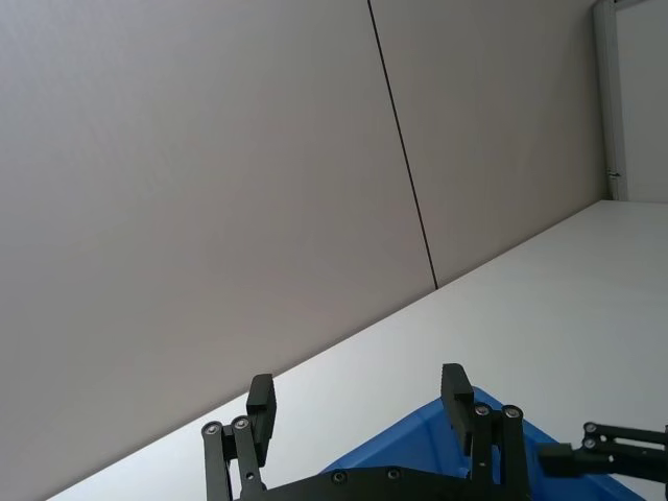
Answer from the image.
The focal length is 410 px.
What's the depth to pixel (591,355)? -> 42 centimeters from the camera.
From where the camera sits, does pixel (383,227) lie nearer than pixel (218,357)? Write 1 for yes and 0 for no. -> 0
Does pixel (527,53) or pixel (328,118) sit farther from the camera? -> Pixel (527,53) is further.
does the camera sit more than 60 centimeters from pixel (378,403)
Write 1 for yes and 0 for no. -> 0
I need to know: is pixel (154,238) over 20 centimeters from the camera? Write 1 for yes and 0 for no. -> 1
